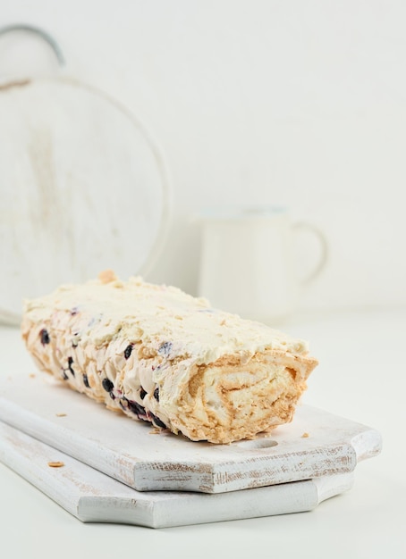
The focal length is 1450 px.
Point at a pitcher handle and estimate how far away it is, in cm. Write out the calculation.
Pixel: (322, 249)
Endpoints: (310, 223), (315, 279)
Apparent size = √((315 − 310)² + (279 − 223)²) = 56 px
True size ≈ 6.7 cm
Distance = focal length × true size / apparent size = 1450 × 6.7 / 56 = 173.5 cm
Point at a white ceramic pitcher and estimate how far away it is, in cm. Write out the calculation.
Pixel: (255, 262)
Endpoints: (202, 244), (311, 281)
Apparent size = √((311 − 202)² + (281 − 244)²) = 115 px
True size ≈ 13.1 cm
Distance = focal length × true size / apparent size = 1450 × 13.1 / 115 = 165.2 cm
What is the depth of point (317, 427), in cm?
113.5
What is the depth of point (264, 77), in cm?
175.9
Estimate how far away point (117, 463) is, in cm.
109.1
